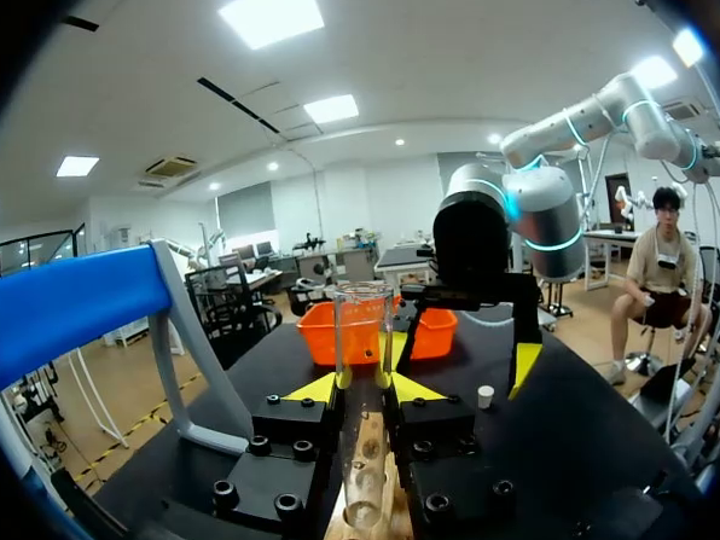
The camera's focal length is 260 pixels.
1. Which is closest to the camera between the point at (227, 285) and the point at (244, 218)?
the point at (227, 285)
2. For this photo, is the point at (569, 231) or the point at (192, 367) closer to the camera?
the point at (569, 231)
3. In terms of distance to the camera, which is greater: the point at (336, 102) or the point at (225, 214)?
the point at (225, 214)
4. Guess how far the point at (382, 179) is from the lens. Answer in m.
5.00 metres
